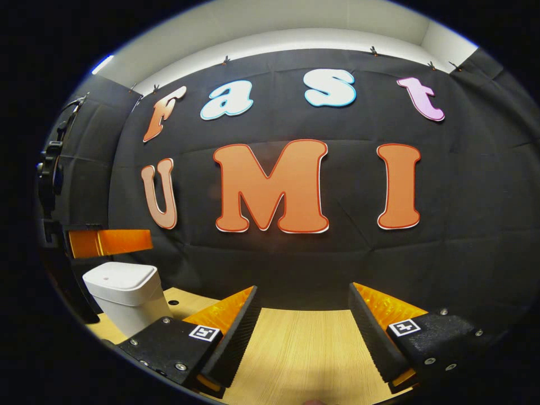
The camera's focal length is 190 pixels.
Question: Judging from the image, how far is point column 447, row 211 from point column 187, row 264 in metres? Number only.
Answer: 1.001

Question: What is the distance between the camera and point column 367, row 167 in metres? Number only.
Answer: 0.452

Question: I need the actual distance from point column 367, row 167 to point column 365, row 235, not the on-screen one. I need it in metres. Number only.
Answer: 0.227

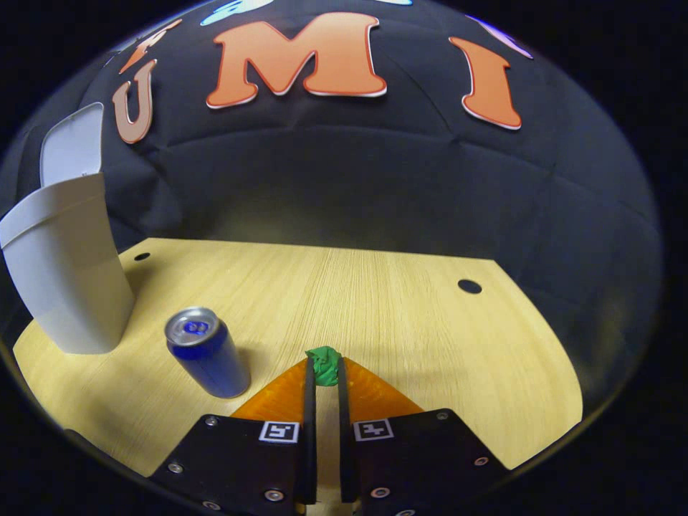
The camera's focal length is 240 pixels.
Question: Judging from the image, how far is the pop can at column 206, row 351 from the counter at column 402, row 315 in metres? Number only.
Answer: 0.266

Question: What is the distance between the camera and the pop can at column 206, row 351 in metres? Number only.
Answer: 0.130

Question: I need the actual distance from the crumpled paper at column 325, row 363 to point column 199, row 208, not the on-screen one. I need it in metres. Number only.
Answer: 0.540

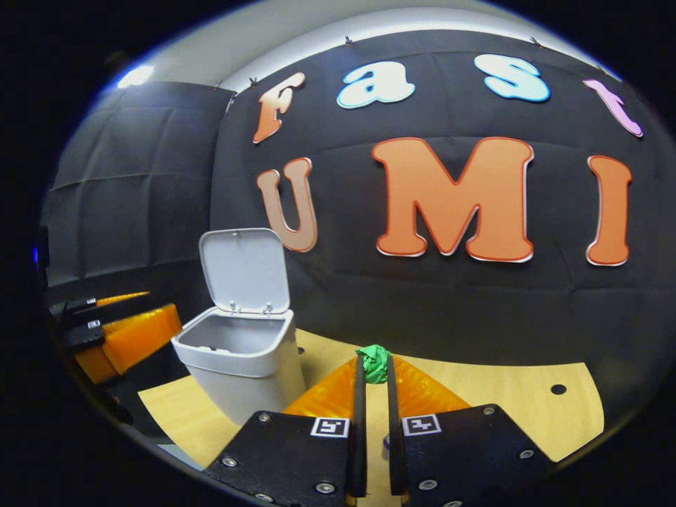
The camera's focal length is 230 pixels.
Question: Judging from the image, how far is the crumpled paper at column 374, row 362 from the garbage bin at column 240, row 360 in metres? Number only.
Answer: 0.228

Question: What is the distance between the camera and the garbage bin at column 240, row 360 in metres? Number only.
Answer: 0.263

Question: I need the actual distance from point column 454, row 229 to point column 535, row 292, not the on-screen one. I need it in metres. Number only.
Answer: 0.258

